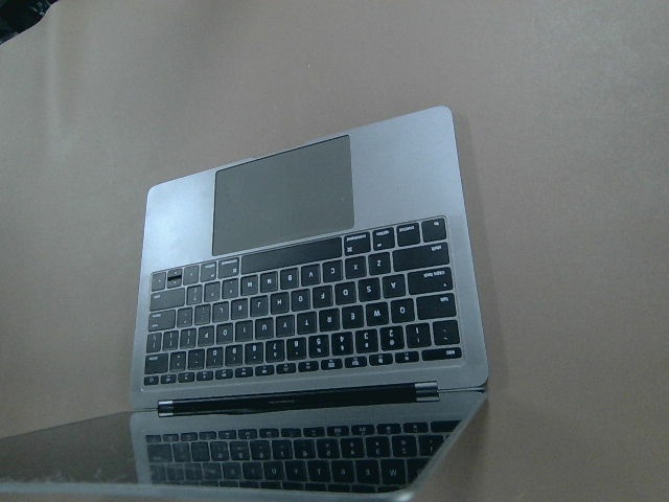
Out of the spot at (10, 364) and the spot at (340, 93), closest to the camera is the spot at (340, 93).
From the lens, the spot at (320, 26) is about 18.2 inches away.
Given the spot at (481, 469) and the spot at (490, 98), the farther one from the lens is the spot at (490, 98).
